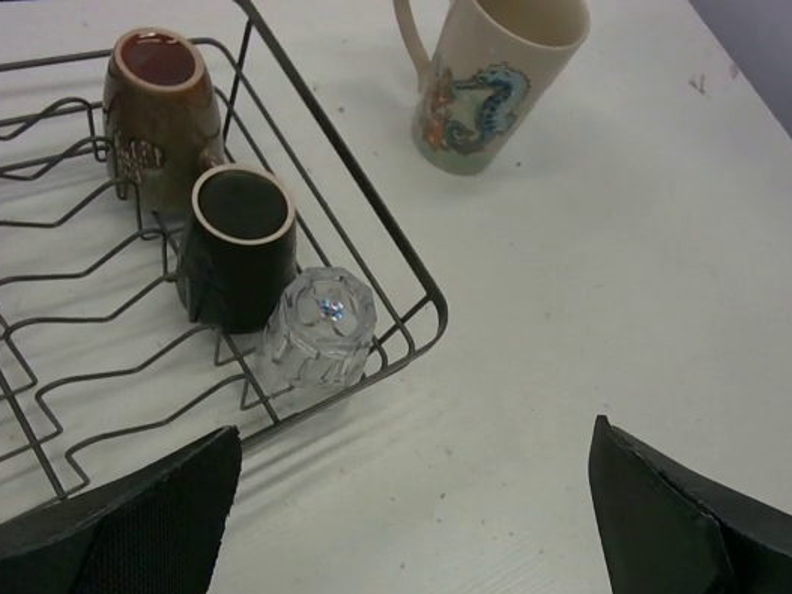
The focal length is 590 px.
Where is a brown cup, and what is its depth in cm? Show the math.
Location: (160, 109)
Opposite edges: (106, 126), (218, 115)
Apparent size = √((218 - 106)² + (126 - 115)²) = 113 px
Real size ≈ 5.9 cm
Depth = focal length × real size / apparent size = 590 × 5.9 / 113 = 30.8 cm
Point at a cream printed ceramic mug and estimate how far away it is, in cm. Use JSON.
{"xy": [504, 51], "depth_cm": 36.8}
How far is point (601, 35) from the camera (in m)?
0.635
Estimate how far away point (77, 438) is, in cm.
31.6
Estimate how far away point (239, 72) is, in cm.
35.1
